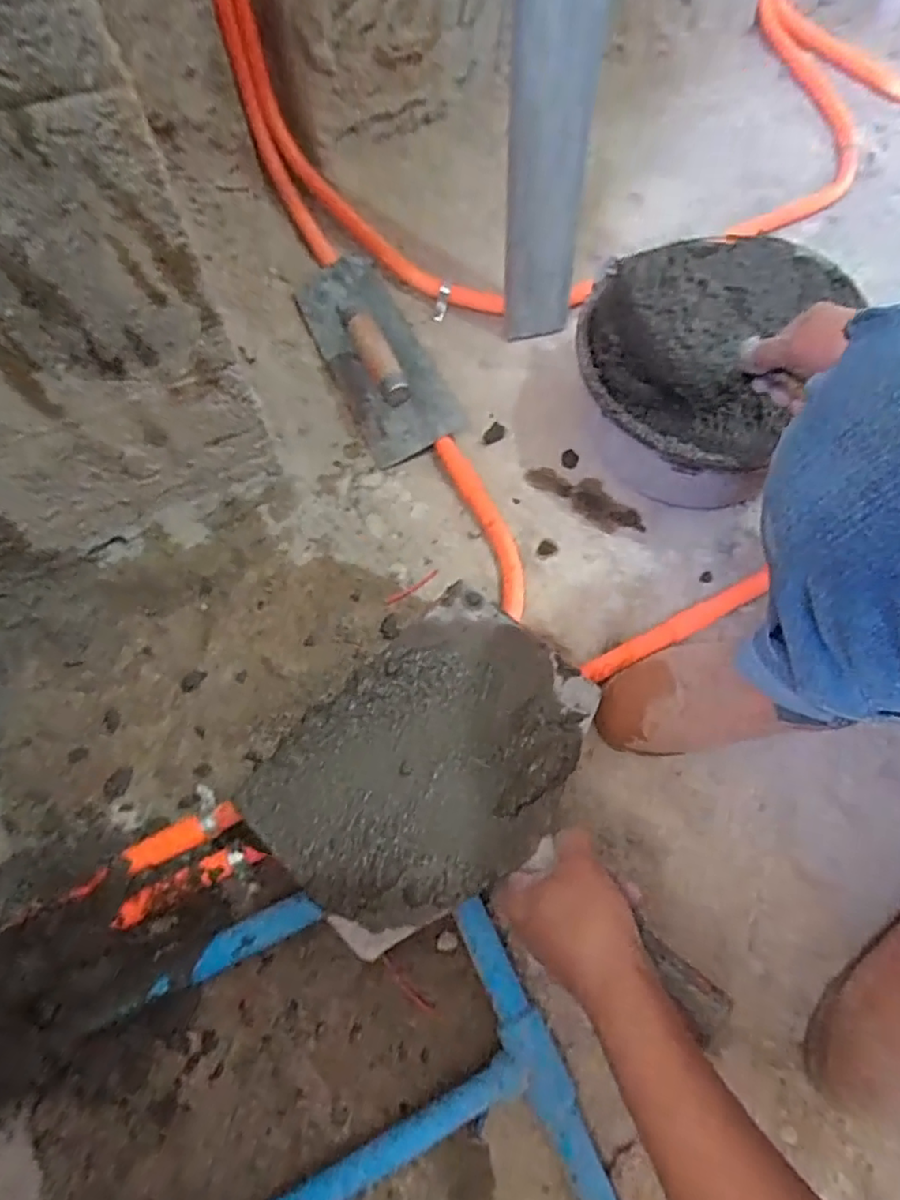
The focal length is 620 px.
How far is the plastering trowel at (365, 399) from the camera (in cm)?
68.3
